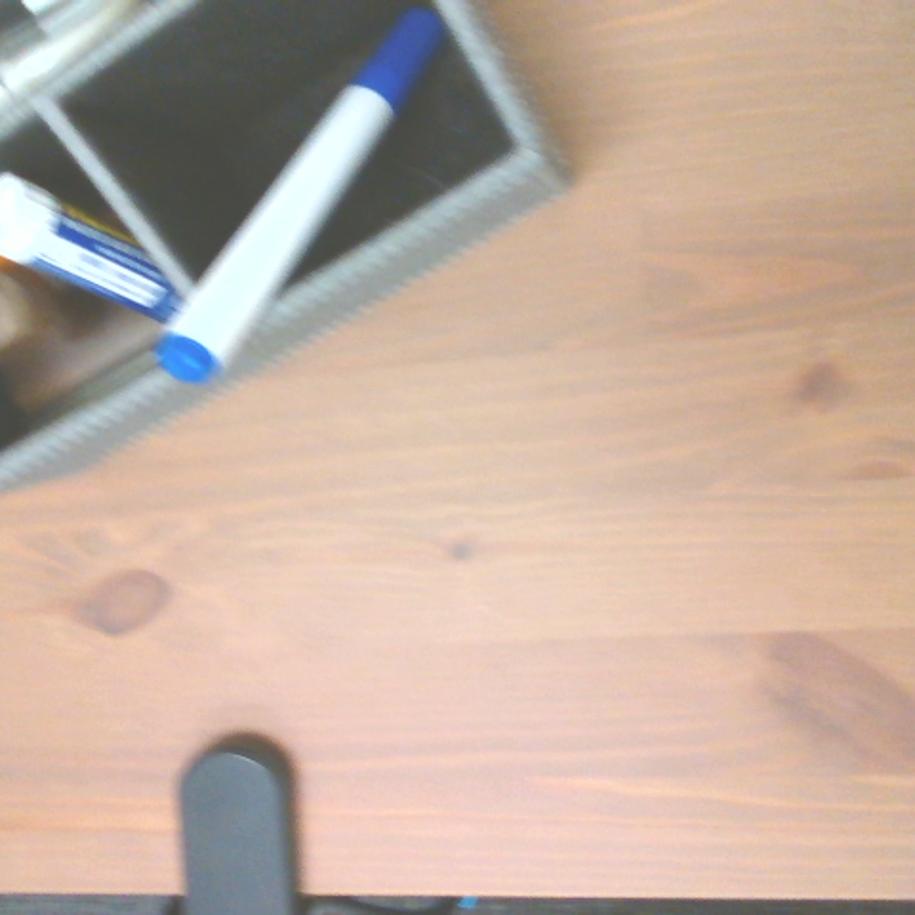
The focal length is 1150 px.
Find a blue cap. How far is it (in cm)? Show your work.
Position in the image: (393, 71)
Edges: (385, 42), (425, 68)
Apparent size = √((425 − 385)² + (68 − 42)²) = 48 px
Actual size ≈ 1.2 cm
Distance = focal length × actual size ÷ apparent size = 1150 × 1.2 ÷ 48 = 28.8 cm
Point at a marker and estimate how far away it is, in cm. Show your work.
Position in the image: (265, 248)
Edges: (278, 176), (329, 213)
Apparent size = √((329 − 278)² + (213 − 176)²) = 63 px
Actual size ≈ 1.5 cm
Distance = focal length × actual size ÷ apparent size = 1150 × 1.5 ÷ 63 = 27.4 cm
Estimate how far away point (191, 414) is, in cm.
36.8
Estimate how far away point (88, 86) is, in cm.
25.4
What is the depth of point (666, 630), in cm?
35.1
